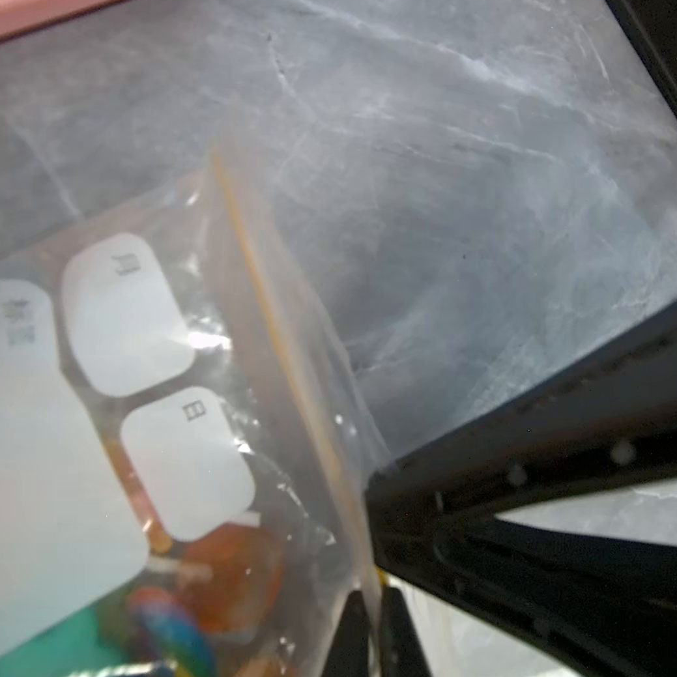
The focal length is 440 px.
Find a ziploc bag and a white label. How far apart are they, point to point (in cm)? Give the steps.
Ziploc bag: at (75, 447), depth ≈ 8.2 cm
White label: at (184, 450), depth ≈ 9.4 cm
Offset in the image plane ≈ 1.5 cm
Depth offset = 9.4 - 8.2 = 1.2 cm
Distance = √(offset in the image plane² + depth offset²) = √(1.5² + 1.2²) = 1.9 cm
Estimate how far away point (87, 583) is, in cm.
7.8
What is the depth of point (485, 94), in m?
0.17
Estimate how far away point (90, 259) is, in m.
0.10
